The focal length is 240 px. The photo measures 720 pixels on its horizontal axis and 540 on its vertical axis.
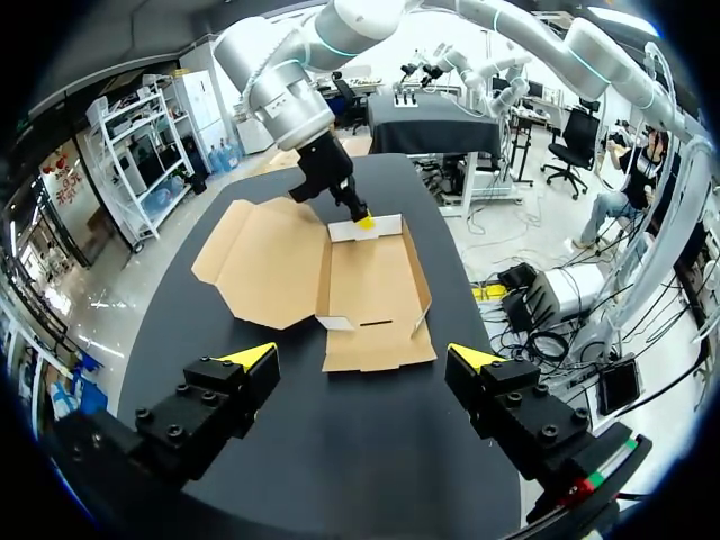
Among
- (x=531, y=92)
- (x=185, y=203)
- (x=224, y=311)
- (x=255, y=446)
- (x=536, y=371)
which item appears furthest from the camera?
(x=531, y=92)

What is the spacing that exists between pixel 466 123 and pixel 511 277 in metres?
0.906

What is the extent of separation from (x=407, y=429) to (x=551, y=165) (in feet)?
10.834

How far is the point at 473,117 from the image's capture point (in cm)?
109.9

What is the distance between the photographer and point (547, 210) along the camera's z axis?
1.649 metres

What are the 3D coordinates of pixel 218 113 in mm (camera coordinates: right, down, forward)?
(-2661, -2796, 3150)

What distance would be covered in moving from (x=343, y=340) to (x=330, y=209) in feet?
1.042

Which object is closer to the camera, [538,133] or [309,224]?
[309,224]

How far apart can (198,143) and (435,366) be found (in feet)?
14.128

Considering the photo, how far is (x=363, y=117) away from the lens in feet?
11.756

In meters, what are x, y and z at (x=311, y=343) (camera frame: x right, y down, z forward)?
(-0.072, 0.112, 0.314)

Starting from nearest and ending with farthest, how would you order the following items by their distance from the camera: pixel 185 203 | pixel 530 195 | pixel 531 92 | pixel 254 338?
1. pixel 254 338
2. pixel 530 195
3. pixel 185 203
4. pixel 531 92

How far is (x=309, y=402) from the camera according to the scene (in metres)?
0.256

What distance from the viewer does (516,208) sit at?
1.692 m

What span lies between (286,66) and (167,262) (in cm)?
241.2

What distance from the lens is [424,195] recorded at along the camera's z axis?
1.747 feet

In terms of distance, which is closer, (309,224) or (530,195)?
(309,224)

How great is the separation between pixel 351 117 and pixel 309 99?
4074mm

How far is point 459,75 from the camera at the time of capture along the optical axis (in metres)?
0.970

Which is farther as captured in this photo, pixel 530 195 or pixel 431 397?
pixel 530 195

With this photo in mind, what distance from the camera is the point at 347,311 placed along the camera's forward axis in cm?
34.3

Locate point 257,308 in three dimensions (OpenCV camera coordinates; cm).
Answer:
(-13.0, 5.6, 27.0)

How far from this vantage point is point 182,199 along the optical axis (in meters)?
2.776
